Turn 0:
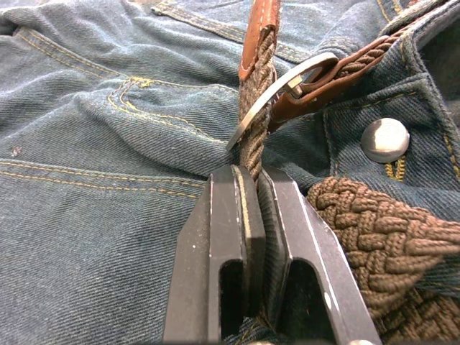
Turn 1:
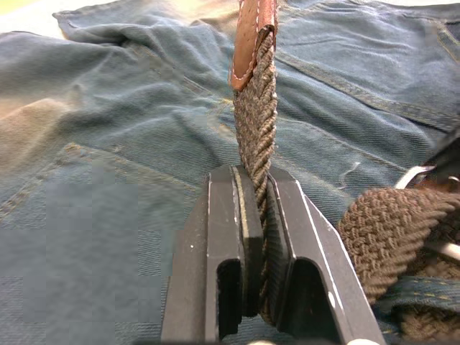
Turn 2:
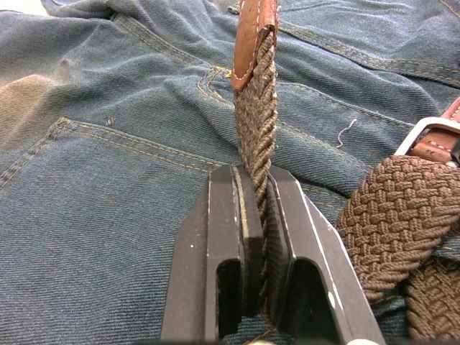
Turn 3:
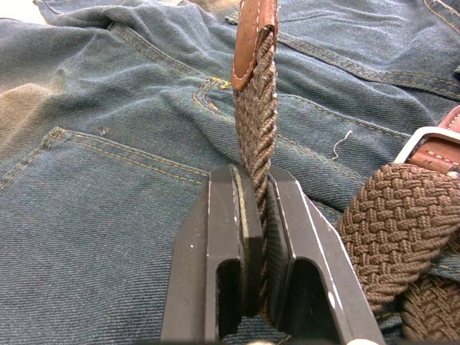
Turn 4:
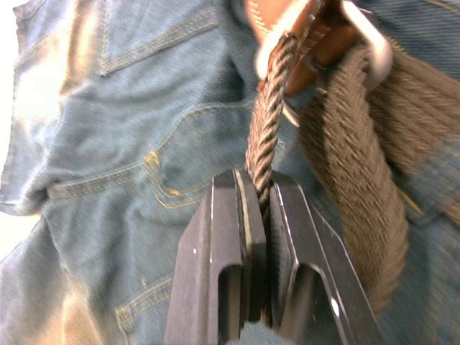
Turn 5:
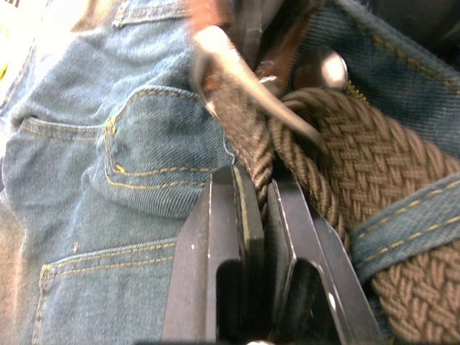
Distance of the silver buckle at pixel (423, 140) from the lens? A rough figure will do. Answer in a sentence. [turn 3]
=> The depth of the silver buckle at pixel (423, 140) is 0.13 m.
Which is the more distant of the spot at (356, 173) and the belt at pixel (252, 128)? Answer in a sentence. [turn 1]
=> Depth comparison of the spot at (356, 173) and the belt at pixel (252, 128): the farther is the spot at (356, 173).
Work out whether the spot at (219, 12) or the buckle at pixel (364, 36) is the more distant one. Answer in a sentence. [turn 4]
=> Comparing how far the spot at (219, 12) and the buckle at pixel (364, 36) are from the camera, the farther is the spot at (219, 12).
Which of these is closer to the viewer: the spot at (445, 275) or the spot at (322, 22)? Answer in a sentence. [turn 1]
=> In the depth comparison of the spot at (445, 275) and the spot at (322, 22), the closer one is the spot at (445, 275).
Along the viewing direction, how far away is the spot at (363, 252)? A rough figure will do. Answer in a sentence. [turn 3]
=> The depth of the spot at (363, 252) is 0.09 m.
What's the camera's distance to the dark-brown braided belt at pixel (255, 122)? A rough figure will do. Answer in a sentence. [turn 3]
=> Along the camera's viewing axis, the dark-brown braided belt at pixel (255, 122) is 0.07 m out.
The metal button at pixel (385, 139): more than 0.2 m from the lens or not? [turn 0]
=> no
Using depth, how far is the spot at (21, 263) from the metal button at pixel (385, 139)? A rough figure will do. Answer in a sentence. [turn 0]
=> The Euclidean distance from the spot at (21, 263) to the metal button at pixel (385, 139) measures 0.13 m.
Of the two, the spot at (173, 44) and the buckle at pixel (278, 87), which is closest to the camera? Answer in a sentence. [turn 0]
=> Between the spot at (173, 44) and the buckle at pixel (278, 87), the lens is nearest to the buckle at pixel (278, 87).
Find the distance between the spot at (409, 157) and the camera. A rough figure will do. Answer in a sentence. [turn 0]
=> The depth of the spot at (409, 157) is 0.09 m.
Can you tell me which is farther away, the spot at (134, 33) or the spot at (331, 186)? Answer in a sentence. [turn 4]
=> Between the spot at (134, 33) and the spot at (331, 186), the greater distance from the camera belongs to the spot at (134, 33).
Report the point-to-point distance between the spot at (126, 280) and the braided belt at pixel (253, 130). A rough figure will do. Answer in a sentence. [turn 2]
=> In the real scene, the spot at (126, 280) and the braided belt at pixel (253, 130) are separated by 0.08 m, point to point.
